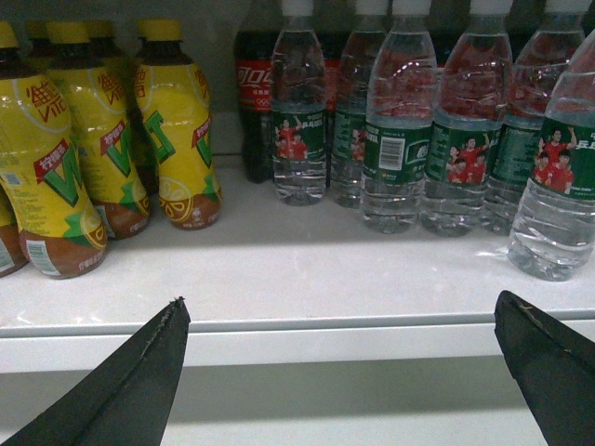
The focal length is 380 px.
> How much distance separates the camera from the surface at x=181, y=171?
0.375 meters.
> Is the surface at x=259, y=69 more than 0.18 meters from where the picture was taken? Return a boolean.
True
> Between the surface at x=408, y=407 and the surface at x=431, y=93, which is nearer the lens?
The surface at x=431, y=93.
